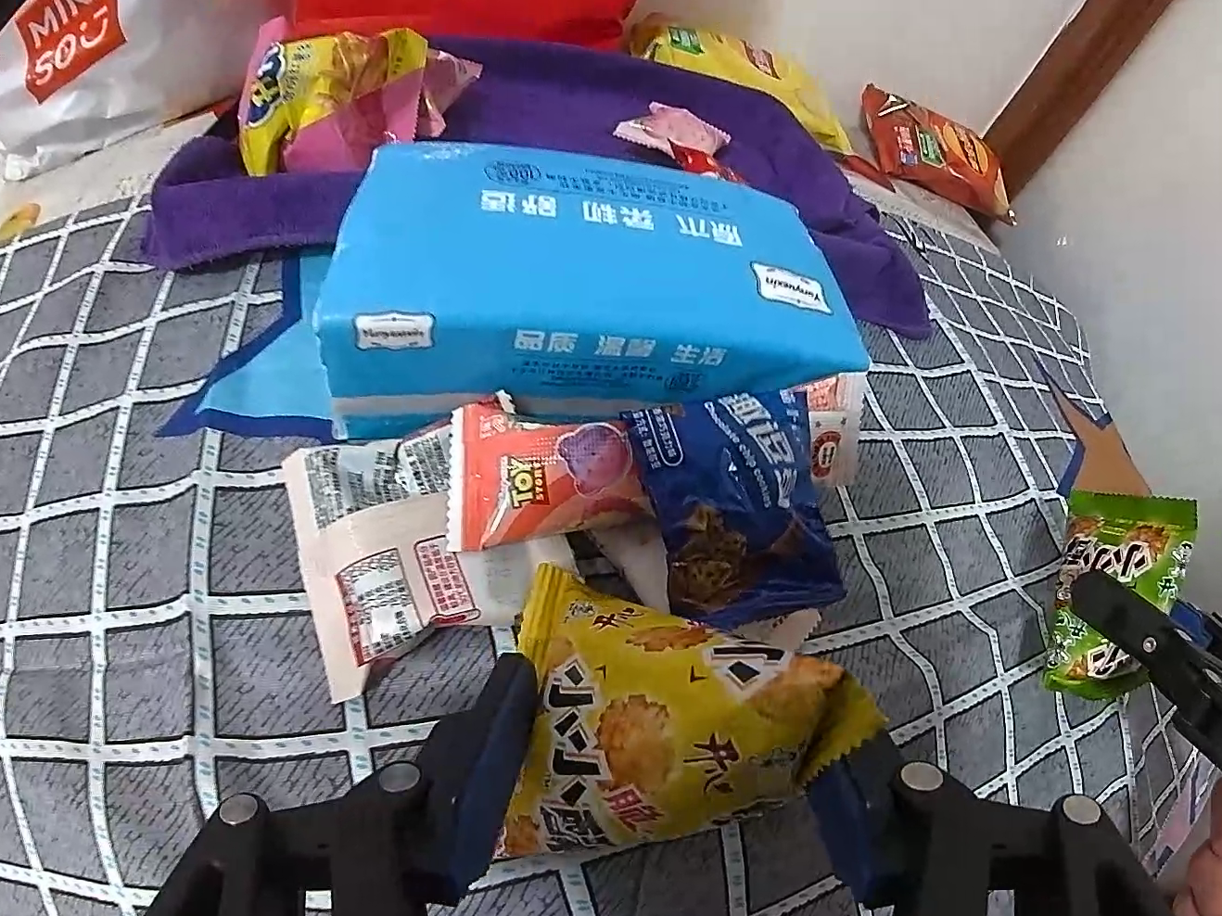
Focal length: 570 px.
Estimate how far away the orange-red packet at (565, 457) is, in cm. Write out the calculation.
True size ≈ 4.7 cm
Edge pixels: (449, 483), (629, 444)
Size in pixels = √((629 - 449)² + (483 - 444)²) = 184 px
Depth = focal length · true size / size in pixels = 570 · 4.7 / 184 = 14.6 cm
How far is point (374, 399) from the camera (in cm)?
13.5
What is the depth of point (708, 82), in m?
0.304
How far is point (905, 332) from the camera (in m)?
0.271
